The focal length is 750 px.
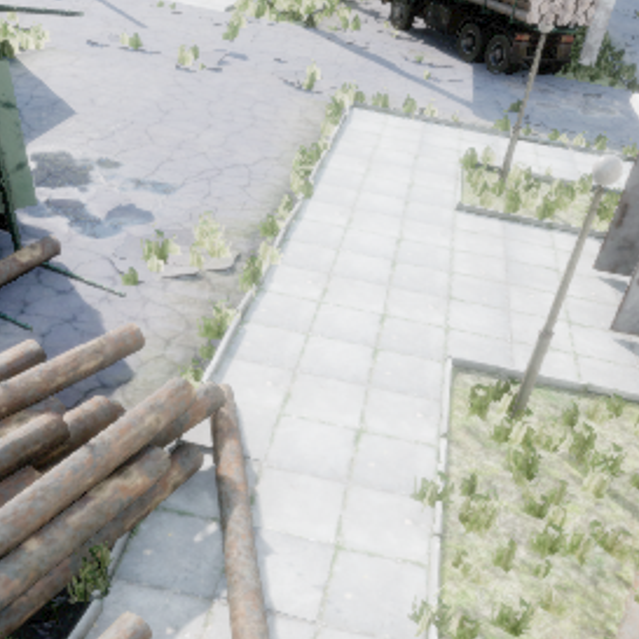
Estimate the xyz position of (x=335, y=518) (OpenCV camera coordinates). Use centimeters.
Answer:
(18, 216, 780)

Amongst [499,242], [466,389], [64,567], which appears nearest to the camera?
[64,567]

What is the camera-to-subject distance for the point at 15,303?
10.6 m

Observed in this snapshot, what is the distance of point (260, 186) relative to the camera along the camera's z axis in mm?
15631

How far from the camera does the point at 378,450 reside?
8.88m

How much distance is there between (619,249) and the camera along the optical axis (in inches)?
547

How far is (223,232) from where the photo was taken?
1352 cm

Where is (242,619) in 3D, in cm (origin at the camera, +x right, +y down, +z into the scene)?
(-67, 260, 617)

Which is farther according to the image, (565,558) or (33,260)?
(33,260)

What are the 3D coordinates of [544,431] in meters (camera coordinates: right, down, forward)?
(2.96, 1.51, 9.67)

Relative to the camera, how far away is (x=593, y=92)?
27248 mm

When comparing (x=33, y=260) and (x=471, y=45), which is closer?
(x=33, y=260)

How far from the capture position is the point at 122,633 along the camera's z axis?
576cm

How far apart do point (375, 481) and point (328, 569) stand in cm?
153

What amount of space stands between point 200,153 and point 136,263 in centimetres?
533

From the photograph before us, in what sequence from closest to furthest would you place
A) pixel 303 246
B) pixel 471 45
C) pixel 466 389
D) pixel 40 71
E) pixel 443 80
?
pixel 466 389 < pixel 303 246 < pixel 40 71 < pixel 443 80 < pixel 471 45

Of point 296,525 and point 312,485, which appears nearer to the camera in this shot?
point 296,525

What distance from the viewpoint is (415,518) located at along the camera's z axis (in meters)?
7.95

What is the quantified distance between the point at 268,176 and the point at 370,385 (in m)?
7.33

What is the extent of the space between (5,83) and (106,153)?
4.79 m

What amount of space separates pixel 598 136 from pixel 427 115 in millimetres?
4634

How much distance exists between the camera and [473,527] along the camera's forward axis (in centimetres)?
785

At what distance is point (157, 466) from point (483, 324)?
21.2 feet
